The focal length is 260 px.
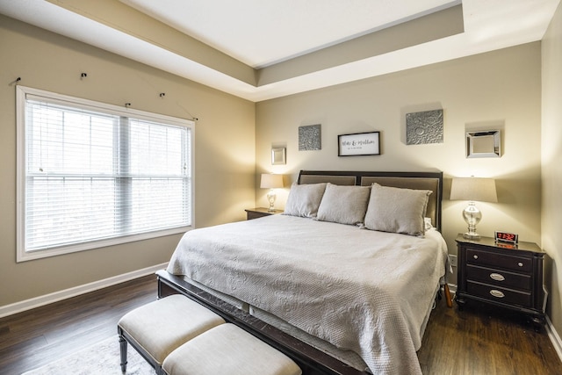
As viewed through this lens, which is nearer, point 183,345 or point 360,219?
point 183,345

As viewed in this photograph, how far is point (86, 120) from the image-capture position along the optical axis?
2.86m

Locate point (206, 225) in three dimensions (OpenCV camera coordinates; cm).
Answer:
(-116, 59, 411)

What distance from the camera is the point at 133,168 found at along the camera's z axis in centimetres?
326

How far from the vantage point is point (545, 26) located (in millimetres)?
2340

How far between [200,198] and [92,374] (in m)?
2.52

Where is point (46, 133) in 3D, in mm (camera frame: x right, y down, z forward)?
(-2321, -540, 2605)

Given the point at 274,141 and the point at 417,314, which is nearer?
the point at 417,314

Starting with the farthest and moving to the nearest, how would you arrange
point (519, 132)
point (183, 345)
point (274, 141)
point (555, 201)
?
point (274, 141) → point (519, 132) → point (555, 201) → point (183, 345)

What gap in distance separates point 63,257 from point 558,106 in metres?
4.67

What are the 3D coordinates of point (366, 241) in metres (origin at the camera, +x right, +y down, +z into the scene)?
(0.73, 0.46, 2.24)

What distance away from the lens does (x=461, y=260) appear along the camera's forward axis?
2.56m

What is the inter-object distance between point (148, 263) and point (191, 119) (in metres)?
2.06

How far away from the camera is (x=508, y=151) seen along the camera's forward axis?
269 cm

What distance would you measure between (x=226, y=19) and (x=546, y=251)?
12.4 feet

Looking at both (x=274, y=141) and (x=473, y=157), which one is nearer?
(x=473, y=157)

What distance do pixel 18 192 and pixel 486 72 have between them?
481 centimetres

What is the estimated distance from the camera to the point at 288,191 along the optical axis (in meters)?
4.50

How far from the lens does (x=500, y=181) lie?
2736 mm

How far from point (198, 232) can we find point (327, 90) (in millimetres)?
2832

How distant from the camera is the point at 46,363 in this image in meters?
1.82

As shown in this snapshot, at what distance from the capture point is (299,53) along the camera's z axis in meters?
3.48

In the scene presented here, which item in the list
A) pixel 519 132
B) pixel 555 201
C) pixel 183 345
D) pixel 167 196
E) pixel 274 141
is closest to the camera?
pixel 183 345
